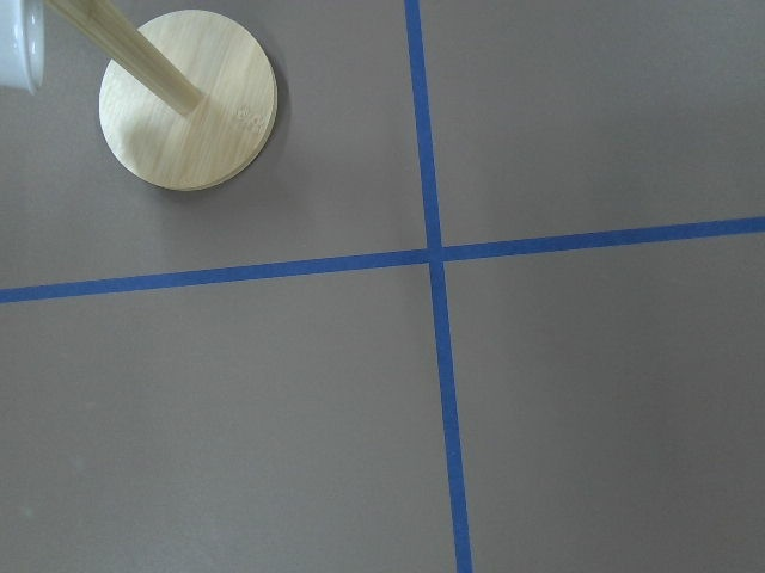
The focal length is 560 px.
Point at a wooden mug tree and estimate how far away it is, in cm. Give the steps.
Location: (187, 131)
Edges: (99, 106), (254, 40)
Apparent span = sqrt((254 - 99)^2 + (106 - 40)^2) = 168 px
Actual span ≈ 12.0 cm
Depth = focal length * actual span / apparent span = 560 * 12.0 / 168 = 40.0 cm
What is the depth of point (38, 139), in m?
0.408
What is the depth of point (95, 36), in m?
0.283
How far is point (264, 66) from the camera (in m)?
0.383
